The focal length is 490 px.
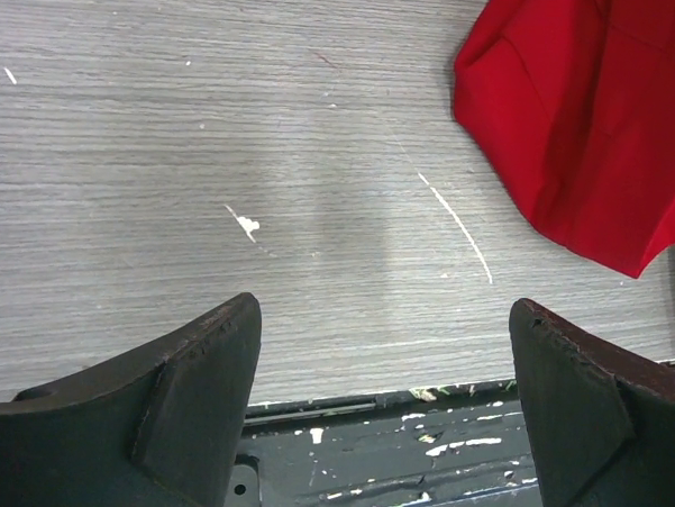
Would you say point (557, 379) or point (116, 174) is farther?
point (116, 174)

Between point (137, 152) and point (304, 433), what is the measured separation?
17.3 cm

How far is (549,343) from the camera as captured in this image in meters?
0.102

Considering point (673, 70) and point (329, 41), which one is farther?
point (329, 41)

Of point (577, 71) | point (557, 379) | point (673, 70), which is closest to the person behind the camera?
point (557, 379)

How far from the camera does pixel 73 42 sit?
235mm

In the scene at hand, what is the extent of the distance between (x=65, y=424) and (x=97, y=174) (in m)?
0.206

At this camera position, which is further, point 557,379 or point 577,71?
point 577,71

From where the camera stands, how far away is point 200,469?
105 mm

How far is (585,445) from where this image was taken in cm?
8.2

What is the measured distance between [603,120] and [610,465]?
18.7 centimetres

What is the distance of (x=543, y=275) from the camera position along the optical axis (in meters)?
0.289

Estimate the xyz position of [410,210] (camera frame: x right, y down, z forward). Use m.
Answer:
(0.041, -0.024, 0.270)

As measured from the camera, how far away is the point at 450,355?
28.6 centimetres

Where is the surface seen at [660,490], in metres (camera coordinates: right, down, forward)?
(0.043, 0.031, 0.059)

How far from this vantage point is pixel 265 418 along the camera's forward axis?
0.274 metres

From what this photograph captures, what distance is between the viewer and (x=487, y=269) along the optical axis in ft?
0.925

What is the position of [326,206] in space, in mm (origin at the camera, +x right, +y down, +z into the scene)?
(-5, -25, 263)

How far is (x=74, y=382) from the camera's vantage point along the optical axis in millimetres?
84

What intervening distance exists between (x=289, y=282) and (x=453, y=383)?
117 mm

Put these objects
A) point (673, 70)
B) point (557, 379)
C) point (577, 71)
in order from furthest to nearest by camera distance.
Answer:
point (577, 71)
point (673, 70)
point (557, 379)

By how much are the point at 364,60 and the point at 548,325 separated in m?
0.192

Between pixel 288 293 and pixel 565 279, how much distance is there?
0.171m
